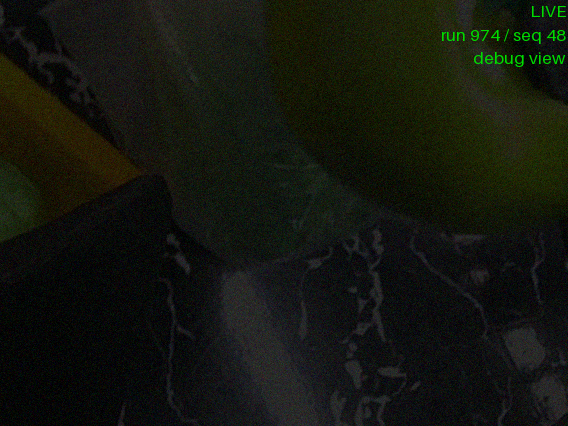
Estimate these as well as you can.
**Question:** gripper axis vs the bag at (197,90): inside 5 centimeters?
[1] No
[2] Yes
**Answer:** [1]

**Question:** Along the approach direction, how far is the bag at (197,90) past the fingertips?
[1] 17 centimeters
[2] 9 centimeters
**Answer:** [2]

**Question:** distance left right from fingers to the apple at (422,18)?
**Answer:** 1 centimeter right

